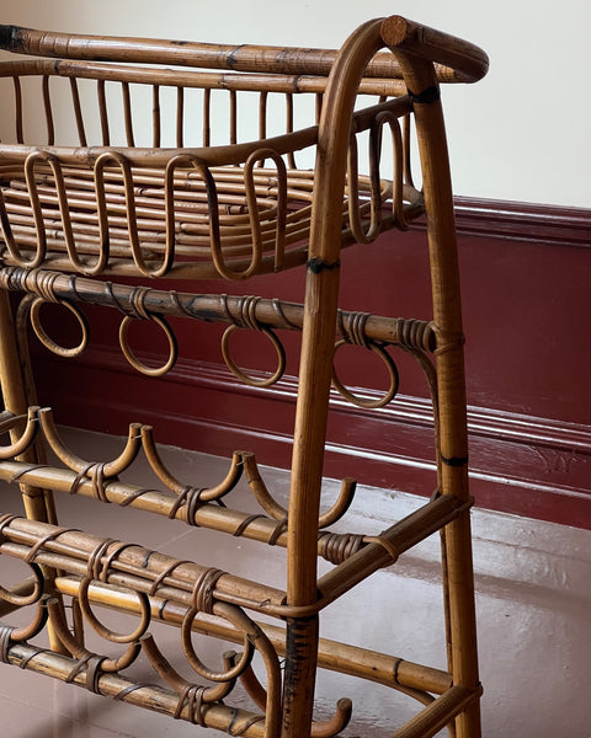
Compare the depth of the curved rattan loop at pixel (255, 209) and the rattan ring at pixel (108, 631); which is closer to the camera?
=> The curved rattan loop.
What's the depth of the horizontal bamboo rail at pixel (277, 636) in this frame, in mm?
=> 2210 millimetres.
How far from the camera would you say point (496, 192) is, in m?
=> 2.80 metres.
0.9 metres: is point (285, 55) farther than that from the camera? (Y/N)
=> Y.
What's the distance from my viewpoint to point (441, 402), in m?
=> 2.01 metres.
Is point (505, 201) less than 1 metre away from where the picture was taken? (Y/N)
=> N.
